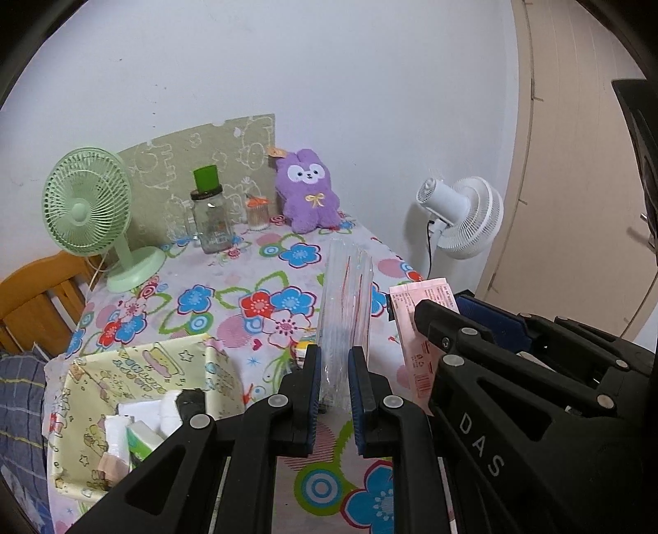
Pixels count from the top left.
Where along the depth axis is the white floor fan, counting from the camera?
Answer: ~68.4cm
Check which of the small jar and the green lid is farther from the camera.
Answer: The small jar
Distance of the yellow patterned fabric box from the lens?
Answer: ~20.6cm
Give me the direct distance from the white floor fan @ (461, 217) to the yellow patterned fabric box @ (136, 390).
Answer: ~85.0cm
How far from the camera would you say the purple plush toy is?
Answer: ~54.4cm
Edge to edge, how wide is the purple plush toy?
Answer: ~13.0cm
